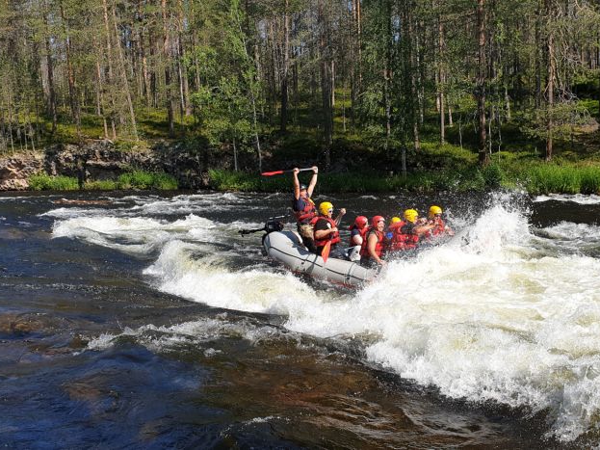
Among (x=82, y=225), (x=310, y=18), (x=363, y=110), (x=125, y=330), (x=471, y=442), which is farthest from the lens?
(x=310, y=18)

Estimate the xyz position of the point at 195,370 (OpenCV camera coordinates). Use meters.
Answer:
(-1.30, 1.82, 7.34)

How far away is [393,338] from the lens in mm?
8114

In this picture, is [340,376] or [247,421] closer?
[247,421]

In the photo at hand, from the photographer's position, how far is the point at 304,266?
12023 millimetres

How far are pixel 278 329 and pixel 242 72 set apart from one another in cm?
2928

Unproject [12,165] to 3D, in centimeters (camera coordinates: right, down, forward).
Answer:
(-1857, -387, 3908)

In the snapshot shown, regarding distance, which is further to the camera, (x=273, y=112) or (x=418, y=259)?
(x=273, y=112)

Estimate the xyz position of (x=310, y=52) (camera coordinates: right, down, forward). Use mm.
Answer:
(843, -13064, 43827)

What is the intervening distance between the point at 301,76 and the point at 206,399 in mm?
45439

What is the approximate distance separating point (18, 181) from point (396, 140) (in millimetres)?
24826

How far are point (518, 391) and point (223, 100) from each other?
3194cm

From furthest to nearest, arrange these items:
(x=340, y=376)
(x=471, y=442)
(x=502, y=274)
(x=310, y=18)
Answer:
(x=310, y=18)
(x=502, y=274)
(x=340, y=376)
(x=471, y=442)

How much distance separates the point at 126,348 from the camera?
8.22 metres

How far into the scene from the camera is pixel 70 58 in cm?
4453

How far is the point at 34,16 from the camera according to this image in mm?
46220

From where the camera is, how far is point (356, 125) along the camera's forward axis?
119ft

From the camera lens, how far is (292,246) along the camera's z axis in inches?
488

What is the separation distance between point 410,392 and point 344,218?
15.3 m

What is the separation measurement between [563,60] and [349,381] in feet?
77.7

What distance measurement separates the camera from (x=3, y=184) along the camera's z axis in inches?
1523

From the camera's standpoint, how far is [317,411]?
6.06 meters

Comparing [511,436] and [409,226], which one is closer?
[511,436]
